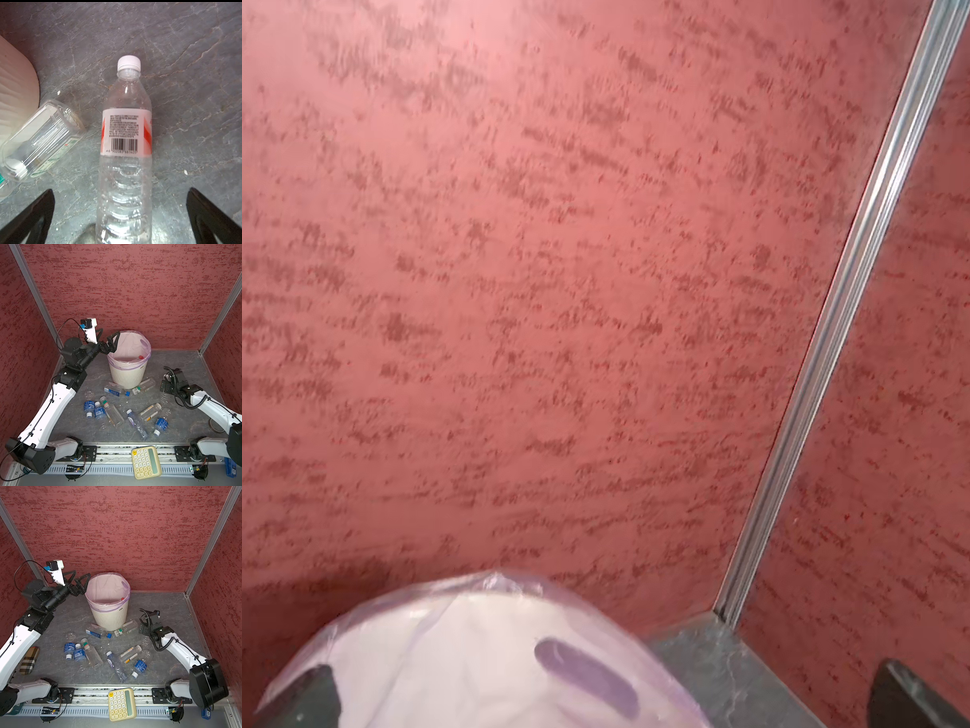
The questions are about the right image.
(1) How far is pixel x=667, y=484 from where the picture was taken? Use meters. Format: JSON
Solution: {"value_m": 0.746}
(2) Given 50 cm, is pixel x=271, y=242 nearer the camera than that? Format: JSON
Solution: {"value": true}
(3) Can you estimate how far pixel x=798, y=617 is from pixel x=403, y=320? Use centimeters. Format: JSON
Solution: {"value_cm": 76.2}
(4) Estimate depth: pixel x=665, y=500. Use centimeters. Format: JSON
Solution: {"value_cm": 75.7}
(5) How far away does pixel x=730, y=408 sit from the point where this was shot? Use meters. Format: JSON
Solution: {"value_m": 0.770}
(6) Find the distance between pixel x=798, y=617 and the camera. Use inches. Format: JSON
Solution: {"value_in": 33.9}
